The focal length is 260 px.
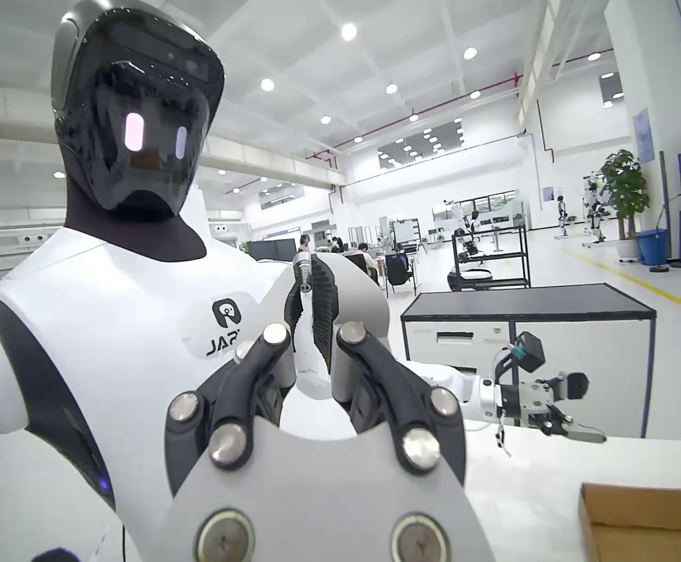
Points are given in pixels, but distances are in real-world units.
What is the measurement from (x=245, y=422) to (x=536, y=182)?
5808mm

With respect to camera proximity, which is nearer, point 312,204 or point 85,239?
point 85,239

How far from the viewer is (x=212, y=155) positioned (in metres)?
4.66

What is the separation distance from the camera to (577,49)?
130.79 inches

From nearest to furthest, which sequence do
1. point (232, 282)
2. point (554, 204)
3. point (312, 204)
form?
1. point (232, 282)
2. point (554, 204)
3. point (312, 204)

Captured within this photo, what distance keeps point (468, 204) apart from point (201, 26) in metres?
4.98

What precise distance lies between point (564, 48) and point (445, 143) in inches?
93.50

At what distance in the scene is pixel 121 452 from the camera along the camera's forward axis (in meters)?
0.22

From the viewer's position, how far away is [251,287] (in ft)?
1.08

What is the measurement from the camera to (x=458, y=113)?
5051 millimetres

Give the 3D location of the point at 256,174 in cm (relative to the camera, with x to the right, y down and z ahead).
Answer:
(-154.5, -215.9, 553.4)

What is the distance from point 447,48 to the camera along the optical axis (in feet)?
11.79

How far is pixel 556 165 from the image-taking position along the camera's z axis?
13.139 ft

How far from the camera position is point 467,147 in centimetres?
490.8

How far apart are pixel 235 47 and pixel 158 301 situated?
4.36m

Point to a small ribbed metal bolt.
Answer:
(302, 271)

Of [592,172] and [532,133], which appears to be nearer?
[592,172]

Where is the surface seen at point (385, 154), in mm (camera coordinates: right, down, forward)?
(1432, -2930, 6154)
